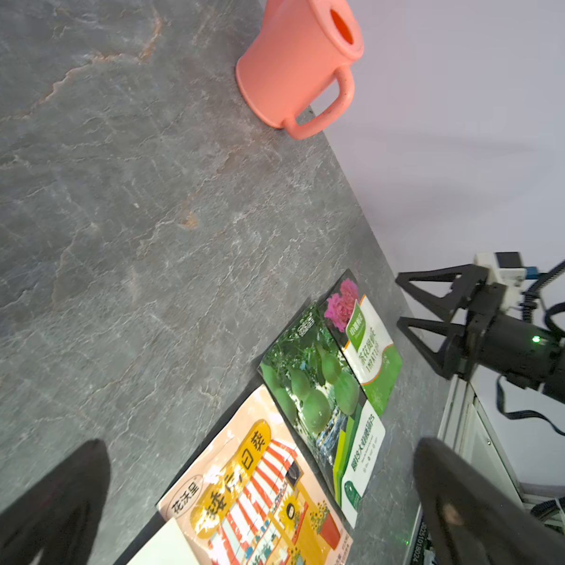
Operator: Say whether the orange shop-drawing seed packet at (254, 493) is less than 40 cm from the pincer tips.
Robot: yes
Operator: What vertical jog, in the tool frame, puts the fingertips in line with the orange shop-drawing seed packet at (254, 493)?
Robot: 16.5 cm down
